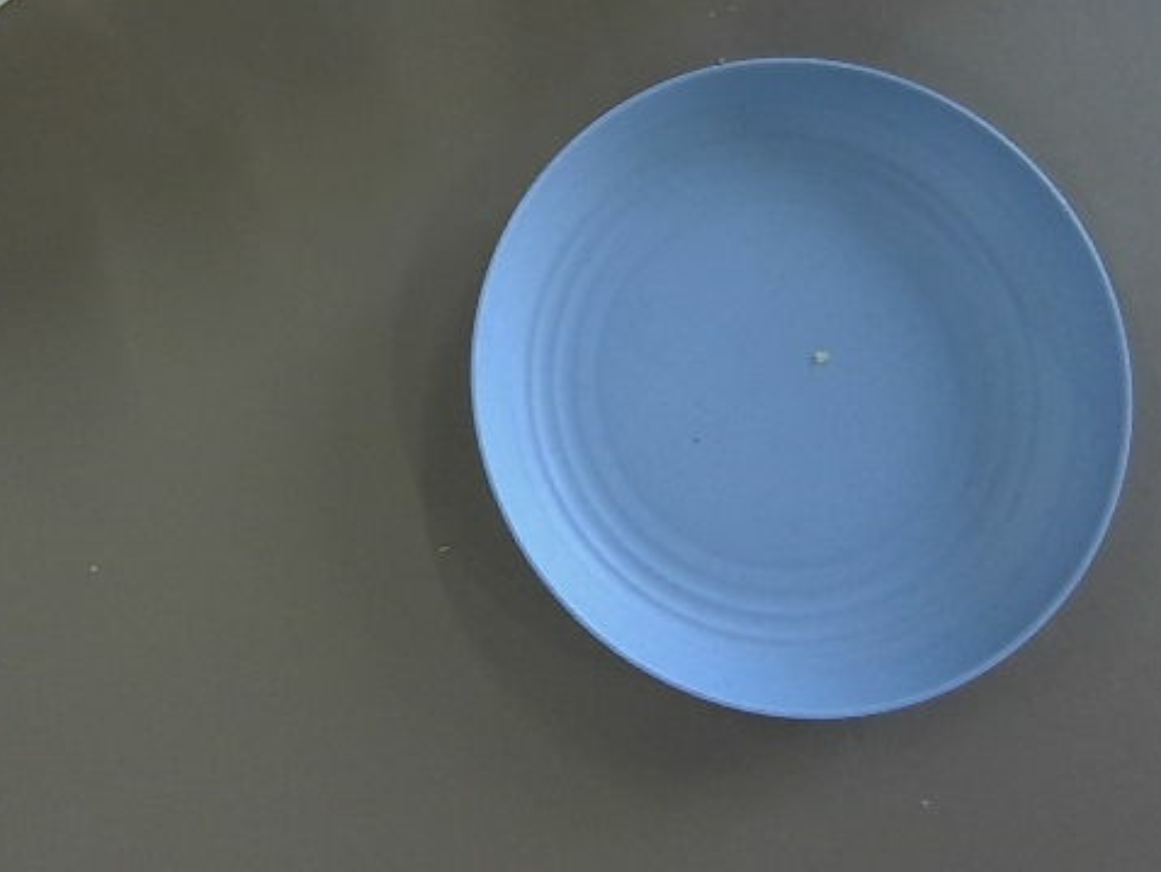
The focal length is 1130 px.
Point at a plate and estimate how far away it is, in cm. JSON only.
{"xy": [800, 384], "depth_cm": 40.9}
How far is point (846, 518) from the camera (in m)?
0.40
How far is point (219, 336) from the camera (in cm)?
41.7
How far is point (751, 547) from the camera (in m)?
0.40
